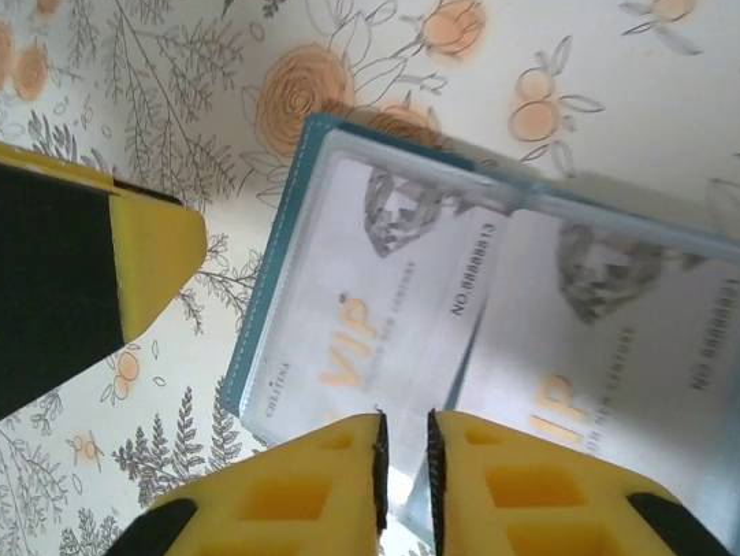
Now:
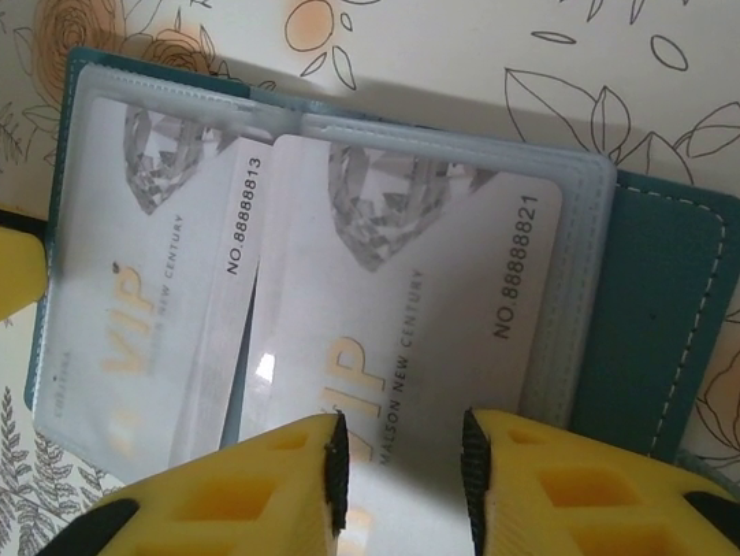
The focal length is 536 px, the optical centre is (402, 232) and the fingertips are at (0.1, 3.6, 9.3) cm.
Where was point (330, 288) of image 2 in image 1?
[549, 336]
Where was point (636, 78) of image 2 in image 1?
out of view
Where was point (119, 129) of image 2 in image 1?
[362, 186]
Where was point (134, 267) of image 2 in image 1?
[362, 299]
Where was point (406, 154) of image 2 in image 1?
[627, 235]
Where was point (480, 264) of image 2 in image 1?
[685, 329]
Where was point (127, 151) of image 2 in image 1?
[368, 204]
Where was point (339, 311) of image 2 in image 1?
[554, 354]
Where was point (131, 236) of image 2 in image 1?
[363, 273]
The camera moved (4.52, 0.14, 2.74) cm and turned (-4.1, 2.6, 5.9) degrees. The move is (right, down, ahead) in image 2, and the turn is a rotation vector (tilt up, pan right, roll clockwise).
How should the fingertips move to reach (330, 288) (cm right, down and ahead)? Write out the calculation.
Same point in image 1: (549, 336)
Lens distortion: small
Without the rotation = (549, 336) rotated by (4.1, -2.6, -5.9) degrees = (530, 282)
Disparity in x = 530 - 330 = 200 px
Pixels from centre = 530 - 402 = 128 px
Depth = (focal length * move right - pixels from centre * move ahead) / disparity = (536 * 4.52 - 128 * 2.74) / 200 = (2422.72 - 350.72) / 200 = 2072 / 200 = 10.4 cm
Right of the camera = (x - centre x) * depth / focal length = (330 - 402) * 10.4 / 536 = -1.4 cm
Down from the camera = (y - centre y) * depth / focal length = (288 - 232) * 10.4 / 536 = 1.1 cm
From the fingertips = (right, down, depth) - fingertips = (-1.4, 1.1, 10.4) - (0.1, 3.6, 9.3) = (-1.5, -2.5, 1.1) cm
Would the fingertips close on that exact spot? no
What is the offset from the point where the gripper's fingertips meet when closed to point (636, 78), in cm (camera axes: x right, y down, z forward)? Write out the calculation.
Same point in image 1: out of view, so can't triangulate
Estimated depth: about 8.8 cm
Right of the camera = (x - centre x) * depth / focal length = (636 - 402) * 8.8 / 536 = 3.8 cm
Down from the camera = (y - centre y) * depth / focal length = (78 - 232) * 8.8 / 536 = -2.5 cm
From the fingertips = (right, down, depth) - fingertips = (3.8, -2.5, 8.8) - (0.1, 3.6, 9.3) = (3.7, -6.1, -0.5) cm
Would the fingertips close on that exact spot? no
